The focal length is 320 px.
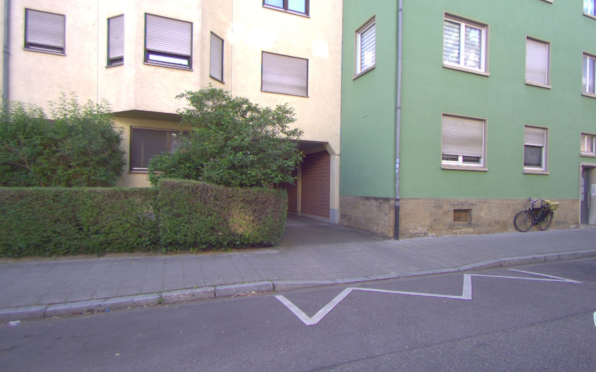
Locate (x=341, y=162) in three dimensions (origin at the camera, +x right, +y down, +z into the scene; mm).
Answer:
(1574, -819, 11418)

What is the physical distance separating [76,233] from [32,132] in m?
2.33

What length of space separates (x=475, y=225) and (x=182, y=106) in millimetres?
9573

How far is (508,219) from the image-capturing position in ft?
35.5

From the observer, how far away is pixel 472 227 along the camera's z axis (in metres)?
10.2

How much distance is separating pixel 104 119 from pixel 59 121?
192 centimetres

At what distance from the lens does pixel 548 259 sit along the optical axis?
7534mm

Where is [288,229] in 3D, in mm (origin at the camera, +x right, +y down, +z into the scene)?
(-289, 1309, 9862)

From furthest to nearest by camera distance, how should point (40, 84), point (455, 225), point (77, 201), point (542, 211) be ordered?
point (542, 211) > point (455, 225) > point (40, 84) > point (77, 201)

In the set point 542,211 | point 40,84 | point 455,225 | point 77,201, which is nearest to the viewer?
point 77,201

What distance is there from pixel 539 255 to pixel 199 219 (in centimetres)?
793

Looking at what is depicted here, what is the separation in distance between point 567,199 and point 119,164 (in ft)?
51.3

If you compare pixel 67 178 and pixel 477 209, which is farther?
pixel 477 209

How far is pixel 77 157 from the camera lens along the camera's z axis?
6908mm

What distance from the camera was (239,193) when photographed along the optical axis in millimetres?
6888

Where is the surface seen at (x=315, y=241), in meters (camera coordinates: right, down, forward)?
(0.46, 1.38, 8.27)

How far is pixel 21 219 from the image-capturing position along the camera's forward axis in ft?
18.8

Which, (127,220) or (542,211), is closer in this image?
(127,220)

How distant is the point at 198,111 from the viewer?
7425mm

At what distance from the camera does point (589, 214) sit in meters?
12.8

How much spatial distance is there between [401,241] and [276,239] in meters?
3.33

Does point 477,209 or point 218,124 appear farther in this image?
point 477,209

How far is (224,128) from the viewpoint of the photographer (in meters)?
7.20
